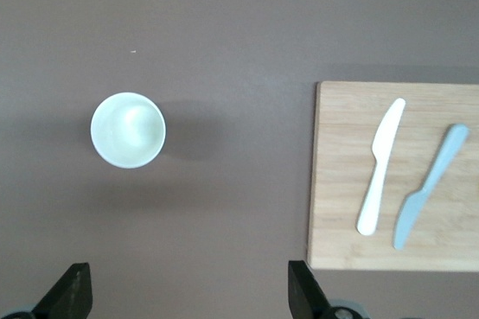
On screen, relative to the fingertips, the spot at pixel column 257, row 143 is higher.
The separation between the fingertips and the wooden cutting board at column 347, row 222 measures 0.317 m.
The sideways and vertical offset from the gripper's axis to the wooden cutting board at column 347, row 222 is 0.185 m right and 0.067 m down.
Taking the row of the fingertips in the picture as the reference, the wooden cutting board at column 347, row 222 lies above it.
